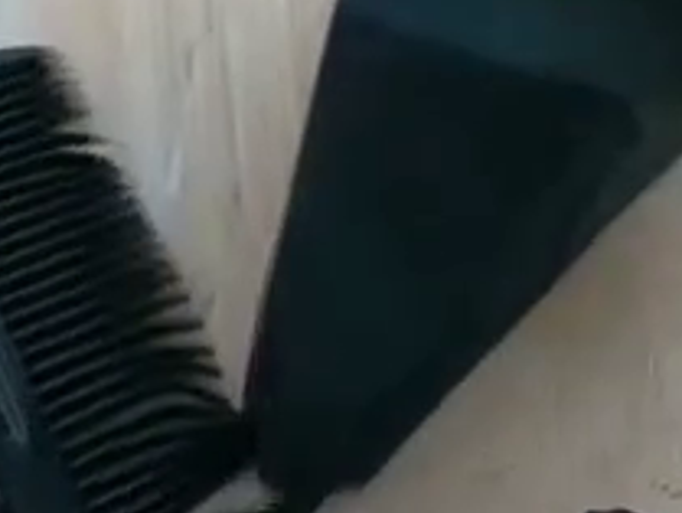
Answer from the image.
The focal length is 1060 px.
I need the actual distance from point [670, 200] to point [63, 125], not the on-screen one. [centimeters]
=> Approximately 6.8 cm
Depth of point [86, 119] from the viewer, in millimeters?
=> Approximately 117 mm
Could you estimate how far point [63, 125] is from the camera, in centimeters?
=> Approximately 11.4 cm
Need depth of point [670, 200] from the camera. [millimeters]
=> Approximately 126 mm
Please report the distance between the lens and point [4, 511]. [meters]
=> Approximately 0.097 m
